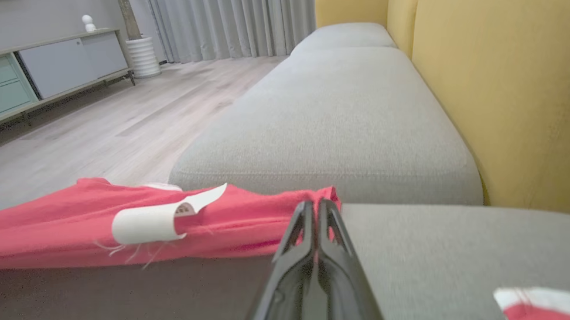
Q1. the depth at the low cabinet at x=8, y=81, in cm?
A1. About 187.7 centimetres.

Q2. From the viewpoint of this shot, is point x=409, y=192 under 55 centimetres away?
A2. Yes

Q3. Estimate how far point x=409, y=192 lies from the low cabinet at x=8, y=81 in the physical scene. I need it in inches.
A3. Looks like 95.5 inches.

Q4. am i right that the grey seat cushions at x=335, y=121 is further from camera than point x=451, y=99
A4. No

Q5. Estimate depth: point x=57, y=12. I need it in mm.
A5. Around 2536 millimetres.

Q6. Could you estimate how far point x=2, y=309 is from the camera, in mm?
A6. Looks like 233 millimetres.

